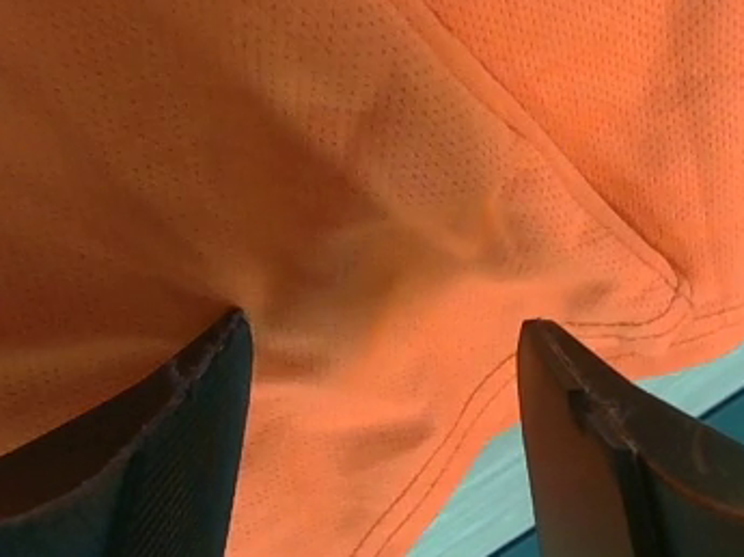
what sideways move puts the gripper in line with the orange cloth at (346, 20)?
Left by 0.5 cm

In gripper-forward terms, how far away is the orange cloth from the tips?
1.1 cm

